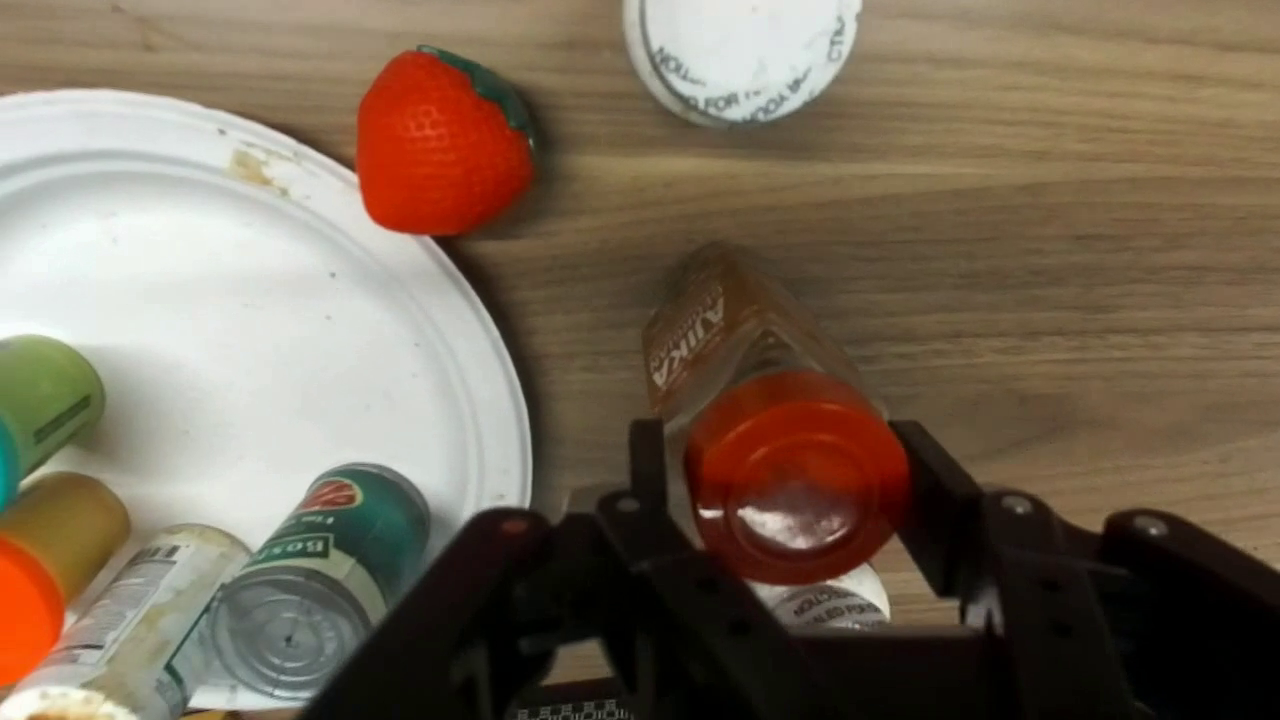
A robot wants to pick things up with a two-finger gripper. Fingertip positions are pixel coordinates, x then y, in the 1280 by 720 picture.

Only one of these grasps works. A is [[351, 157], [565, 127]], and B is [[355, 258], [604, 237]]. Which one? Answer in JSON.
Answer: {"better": "A", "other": "slips"}

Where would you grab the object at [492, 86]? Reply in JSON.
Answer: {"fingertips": [[397, 11], [513, 244]]}

